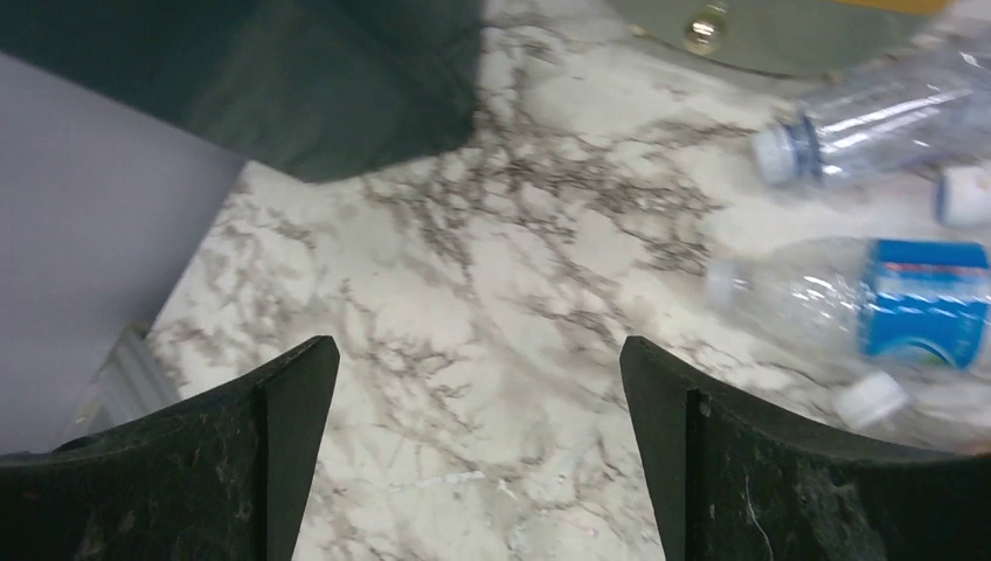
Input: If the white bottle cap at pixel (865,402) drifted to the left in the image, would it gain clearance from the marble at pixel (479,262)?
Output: no
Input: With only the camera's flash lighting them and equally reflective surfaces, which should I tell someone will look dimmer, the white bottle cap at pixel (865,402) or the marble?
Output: the marble
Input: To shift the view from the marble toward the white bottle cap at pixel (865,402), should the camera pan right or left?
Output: right
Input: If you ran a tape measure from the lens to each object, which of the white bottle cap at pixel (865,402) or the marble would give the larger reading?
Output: the marble
